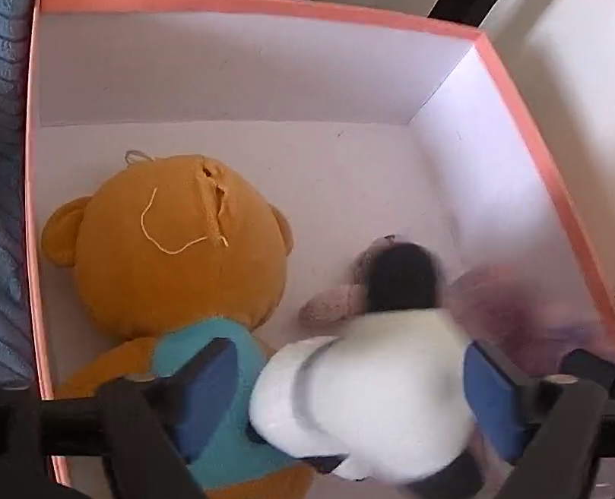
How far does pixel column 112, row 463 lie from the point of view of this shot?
Roughly 0.078 m.
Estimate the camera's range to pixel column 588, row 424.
Looks like 0.084 m.
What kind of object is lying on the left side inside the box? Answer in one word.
Toy
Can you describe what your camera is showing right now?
I'm looking down into an open box with a white inside and a pinkish rim, which holds some soft toys. A brown bear in a blue-green top lies face down, and a black and white plush is between my gripper's fingers. Something pinkish and blurry is also in the box, and a bluish textured fabric is just outside it.
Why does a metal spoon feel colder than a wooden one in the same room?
Metal conducts heat away from your hand faster than wood does, so it feels colder even at the same temperature.
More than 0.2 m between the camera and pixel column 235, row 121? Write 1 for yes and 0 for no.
1
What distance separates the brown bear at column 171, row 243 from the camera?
The brown bear at column 171, row 243 sits about 0.253 m away.
